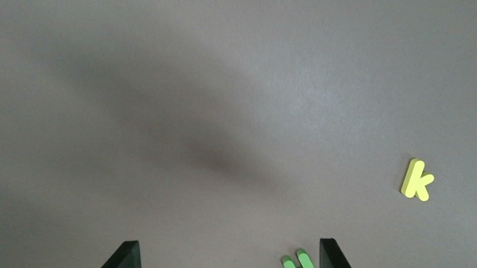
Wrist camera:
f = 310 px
Is the closest approach of the TCP's axis to the loose green letter at (299, 265) within 5 centimeters?
no
How far ahead along the tool axis is the loose green letter at (299, 265) from the TCP? Roughly is fine.
10 centimeters along the approach axis.
